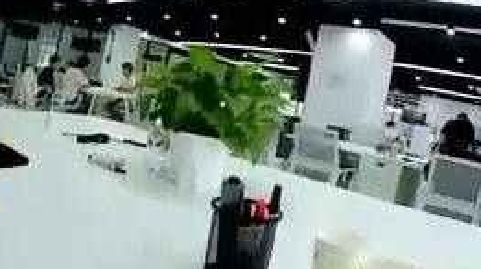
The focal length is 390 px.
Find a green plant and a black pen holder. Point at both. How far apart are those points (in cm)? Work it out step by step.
Green plant: at (196, 94), depth: about 84.1 cm
Black pen holder: at (238, 257), depth: about 43.7 cm
Gap in the image plane: about 24.9 cm
Depth gap = 84.1 - 43.7 = 40.4 cm
Straight-line distance = sqrt(gap in the image plane^2 + depth gap^2) = sqrt(24.9^2 + 40.4^2) = 47.5 cm
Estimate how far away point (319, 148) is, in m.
3.576
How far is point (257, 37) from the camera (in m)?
5.049
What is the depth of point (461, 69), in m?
4.777
